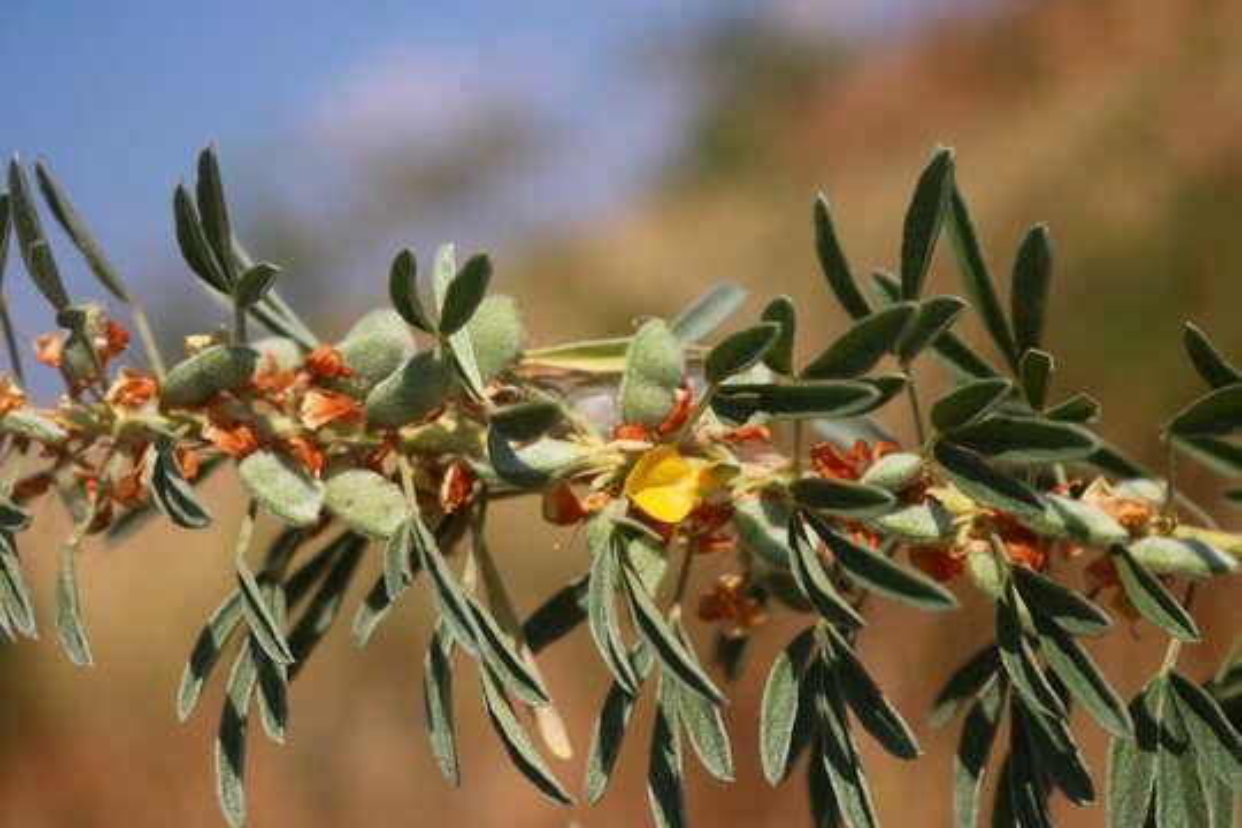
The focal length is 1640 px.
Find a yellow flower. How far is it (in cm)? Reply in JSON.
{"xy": [668, 484], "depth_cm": 17.1}
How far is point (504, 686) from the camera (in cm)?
16.8
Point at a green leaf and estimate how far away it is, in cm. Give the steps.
Pixel: (978, 277)
Edge pixels: (953, 192), (1013, 366)
Apparent size = sqrt((1013 - 953)**2 + (366 - 192)**2) = 184 px
True size ~ 2.2 cm
Distance = focal length * true size / apparent size = 1640 * 2.2 / 184 = 19.6 cm
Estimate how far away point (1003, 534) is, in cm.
17.8
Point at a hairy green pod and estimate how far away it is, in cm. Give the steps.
Pixel: (652, 376)
Edge pixels: (642, 424), (661, 320)
Apparent size = sqrt((661 - 642)**2 + (424 - 320)**2) = 106 px
True size ~ 1.1 cm
Distance = focal length * true size / apparent size = 1640 * 1.1 / 106 = 17.0 cm
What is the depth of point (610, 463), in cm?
17.6
